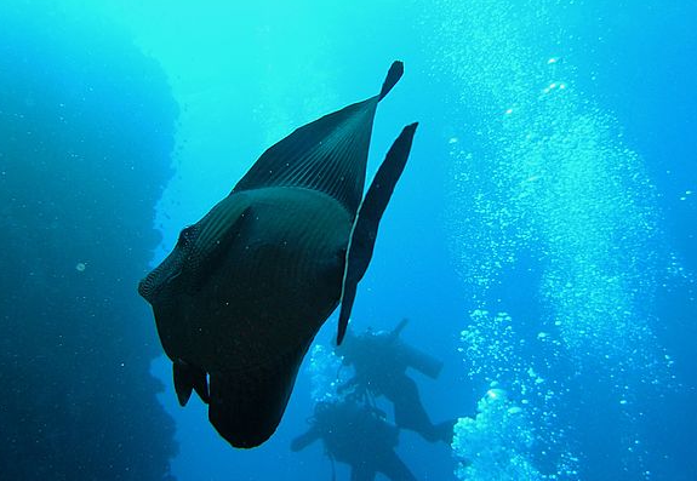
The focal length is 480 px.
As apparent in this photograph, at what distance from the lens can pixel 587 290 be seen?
45262 millimetres

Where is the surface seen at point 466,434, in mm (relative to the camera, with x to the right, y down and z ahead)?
(6133, 9956, 24334)

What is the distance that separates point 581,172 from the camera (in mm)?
31931

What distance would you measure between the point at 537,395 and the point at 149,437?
146 feet

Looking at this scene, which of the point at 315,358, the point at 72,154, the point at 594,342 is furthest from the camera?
the point at 594,342

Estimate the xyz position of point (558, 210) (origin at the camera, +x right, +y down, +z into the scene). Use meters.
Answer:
(15.92, -2.31, 34.96)

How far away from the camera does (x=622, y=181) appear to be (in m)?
39.0

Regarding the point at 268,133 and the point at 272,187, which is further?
the point at 268,133

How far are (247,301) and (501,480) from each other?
94.1 ft

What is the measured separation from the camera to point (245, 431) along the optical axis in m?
0.67

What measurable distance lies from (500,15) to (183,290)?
29488 millimetres

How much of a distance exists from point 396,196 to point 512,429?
22.5 meters

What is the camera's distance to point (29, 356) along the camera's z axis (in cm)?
914

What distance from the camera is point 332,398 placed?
1493cm

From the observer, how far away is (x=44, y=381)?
925 cm

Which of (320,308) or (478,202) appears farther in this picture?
(478,202)

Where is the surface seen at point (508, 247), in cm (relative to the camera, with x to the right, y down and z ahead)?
(1598, 69, 4625)

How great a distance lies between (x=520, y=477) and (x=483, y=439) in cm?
478

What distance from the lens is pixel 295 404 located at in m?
57.9

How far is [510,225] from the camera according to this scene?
42.8 metres

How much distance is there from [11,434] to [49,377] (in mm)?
1254

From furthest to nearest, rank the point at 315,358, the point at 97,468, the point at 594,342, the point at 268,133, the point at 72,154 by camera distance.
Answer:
1. the point at 594,342
2. the point at 268,133
3. the point at 315,358
4. the point at 72,154
5. the point at 97,468

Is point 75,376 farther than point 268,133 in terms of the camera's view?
No
